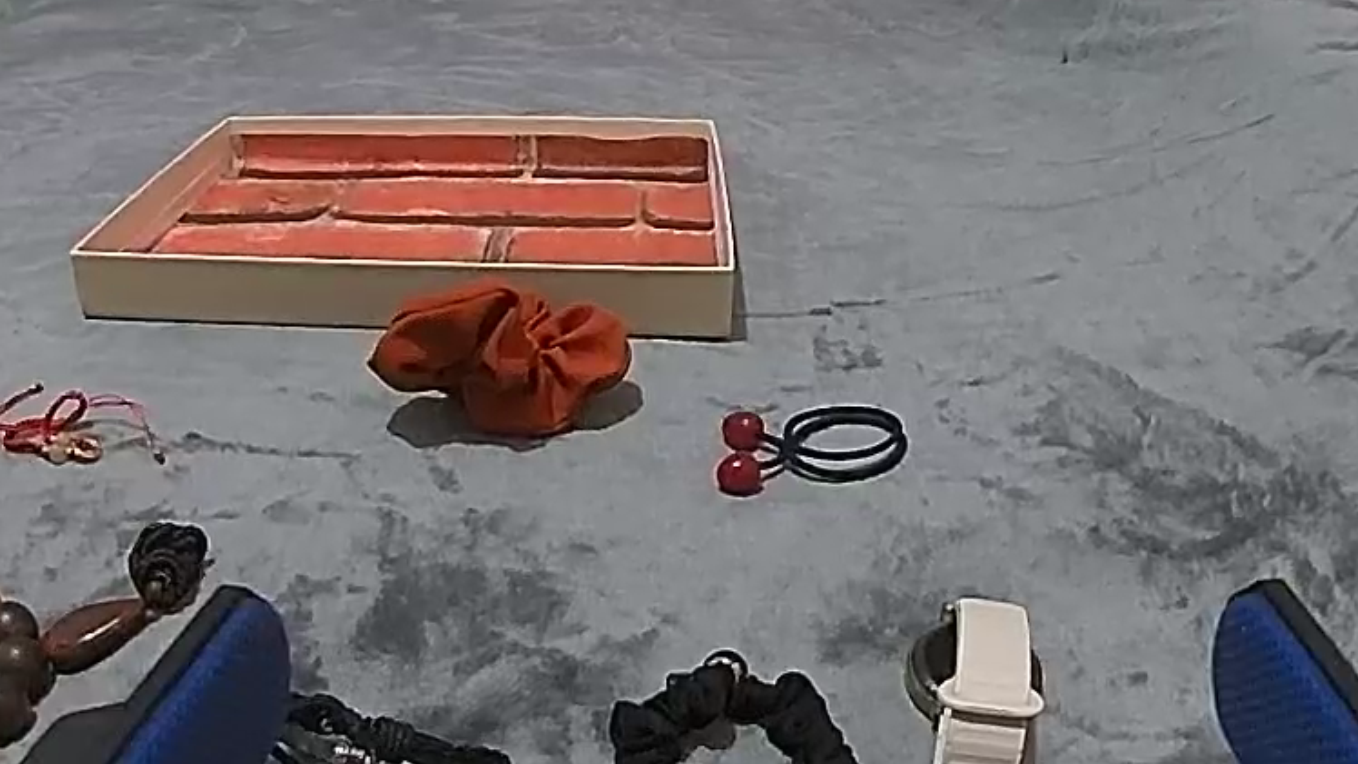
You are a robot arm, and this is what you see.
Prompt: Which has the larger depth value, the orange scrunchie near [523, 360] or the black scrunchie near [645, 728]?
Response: the orange scrunchie

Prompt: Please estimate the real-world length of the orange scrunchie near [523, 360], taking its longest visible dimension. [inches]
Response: 3.5 inches

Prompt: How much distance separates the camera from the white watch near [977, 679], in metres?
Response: 0.287 metres

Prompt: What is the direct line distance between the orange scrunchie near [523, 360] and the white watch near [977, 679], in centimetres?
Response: 21.2 centimetres

